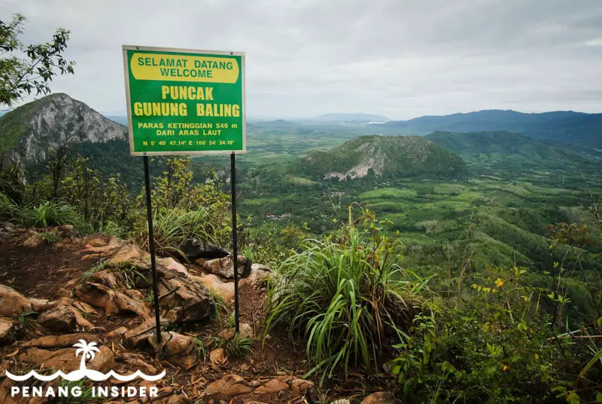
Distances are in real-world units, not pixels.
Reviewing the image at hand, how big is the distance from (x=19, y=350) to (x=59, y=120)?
50.1m

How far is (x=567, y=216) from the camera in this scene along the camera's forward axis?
3416 centimetres

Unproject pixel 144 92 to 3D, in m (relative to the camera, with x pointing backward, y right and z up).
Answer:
(-2.60, -1.31, 0.91)

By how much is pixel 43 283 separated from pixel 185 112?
299 cm

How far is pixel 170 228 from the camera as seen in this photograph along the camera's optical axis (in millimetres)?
5391

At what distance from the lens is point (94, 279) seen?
11.7ft

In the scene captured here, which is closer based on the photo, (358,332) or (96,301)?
(358,332)

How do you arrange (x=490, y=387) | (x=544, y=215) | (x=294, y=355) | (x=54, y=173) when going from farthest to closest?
1. (x=544, y=215)
2. (x=54, y=173)
3. (x=294, y=355)
4. (x=490, y=387)

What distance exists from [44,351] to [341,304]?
8.21 ft

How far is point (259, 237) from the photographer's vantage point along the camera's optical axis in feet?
30.8

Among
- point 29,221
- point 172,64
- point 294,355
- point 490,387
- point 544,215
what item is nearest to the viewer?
point 490,387

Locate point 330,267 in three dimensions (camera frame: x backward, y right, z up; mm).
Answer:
(-3385, 323, -715)

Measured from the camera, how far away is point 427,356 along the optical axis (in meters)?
2.23

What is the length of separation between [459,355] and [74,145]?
370 inches

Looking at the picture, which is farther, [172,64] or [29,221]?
[29,221]

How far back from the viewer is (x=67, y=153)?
833 centimetres

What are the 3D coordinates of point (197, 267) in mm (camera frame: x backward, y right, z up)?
(-5016, -1665, -1059)

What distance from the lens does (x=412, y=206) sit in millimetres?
72312

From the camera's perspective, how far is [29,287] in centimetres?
369

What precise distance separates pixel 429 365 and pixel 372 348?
2.15 ft

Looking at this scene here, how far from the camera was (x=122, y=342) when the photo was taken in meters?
2.93

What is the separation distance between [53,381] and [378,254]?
289cm

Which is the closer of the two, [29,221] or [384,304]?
[384,304]
